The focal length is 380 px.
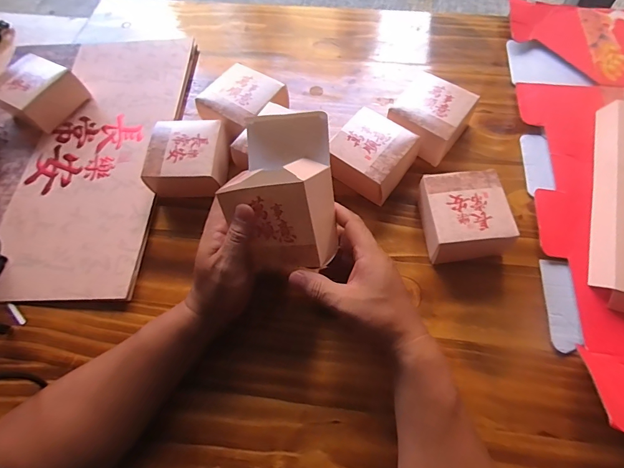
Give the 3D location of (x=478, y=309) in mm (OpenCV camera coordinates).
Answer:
(184, 83, 406)

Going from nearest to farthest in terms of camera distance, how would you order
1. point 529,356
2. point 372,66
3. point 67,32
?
point 529,356
point 372,66
point 67,32

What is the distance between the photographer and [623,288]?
0.364 m

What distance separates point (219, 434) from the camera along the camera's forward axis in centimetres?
38.1

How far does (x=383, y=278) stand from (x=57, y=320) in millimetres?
374

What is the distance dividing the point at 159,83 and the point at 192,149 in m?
0.200

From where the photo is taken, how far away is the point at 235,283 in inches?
13.77

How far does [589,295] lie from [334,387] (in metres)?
0.288

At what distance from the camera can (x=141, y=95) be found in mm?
582

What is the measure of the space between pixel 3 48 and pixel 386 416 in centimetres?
84.6

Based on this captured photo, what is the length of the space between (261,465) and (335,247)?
0.708 feet

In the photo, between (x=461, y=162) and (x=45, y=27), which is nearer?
(x=461, y=162)

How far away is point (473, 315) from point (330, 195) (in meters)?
0.207

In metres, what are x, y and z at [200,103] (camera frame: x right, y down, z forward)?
(-0.146, -0.173, 0.501)

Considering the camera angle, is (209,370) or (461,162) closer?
(209,370)

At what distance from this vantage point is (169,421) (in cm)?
38.4

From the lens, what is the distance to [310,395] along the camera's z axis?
0.392 metres

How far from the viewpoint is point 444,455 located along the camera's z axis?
11.46 inches

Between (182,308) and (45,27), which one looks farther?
(45,27)

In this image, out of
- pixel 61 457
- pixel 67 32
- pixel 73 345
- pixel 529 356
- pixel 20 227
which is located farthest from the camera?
pixel 67 32

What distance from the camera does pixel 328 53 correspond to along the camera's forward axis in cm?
60.3

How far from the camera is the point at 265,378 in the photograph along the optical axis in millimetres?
400

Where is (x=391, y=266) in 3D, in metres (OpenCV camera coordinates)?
(0.073, 0.029, 0.340)
